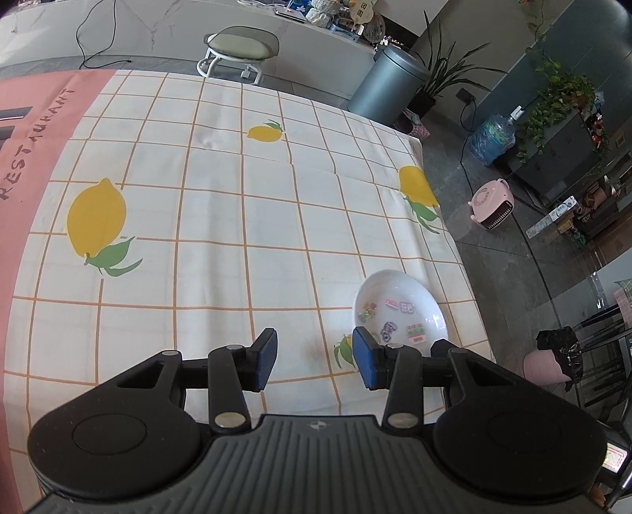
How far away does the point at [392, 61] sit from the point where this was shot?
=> About 99.6 centimeters.
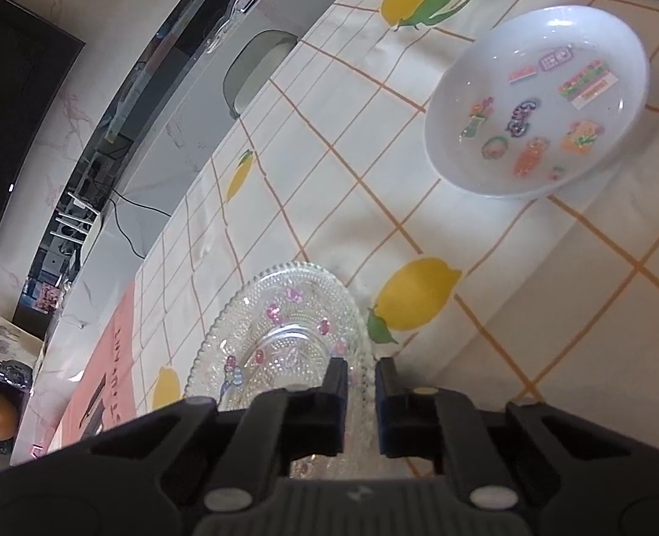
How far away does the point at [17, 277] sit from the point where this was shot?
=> About 166.4 centimeters.
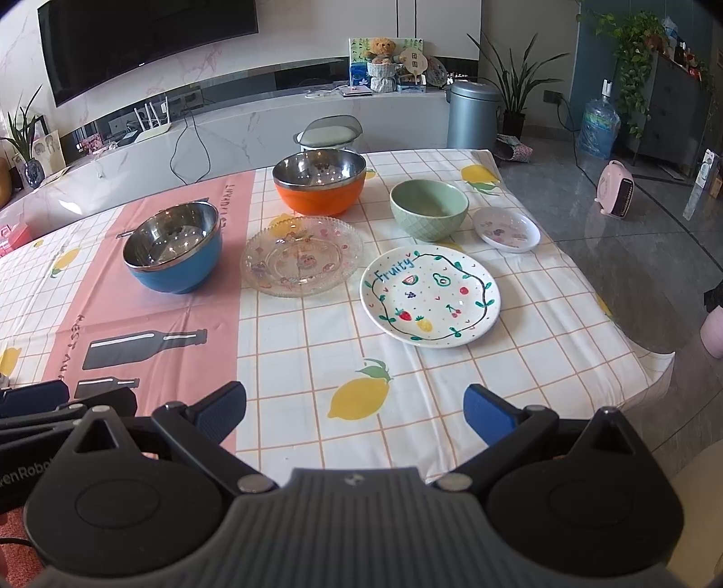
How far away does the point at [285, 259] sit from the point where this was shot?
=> About 39.2 centimeters.
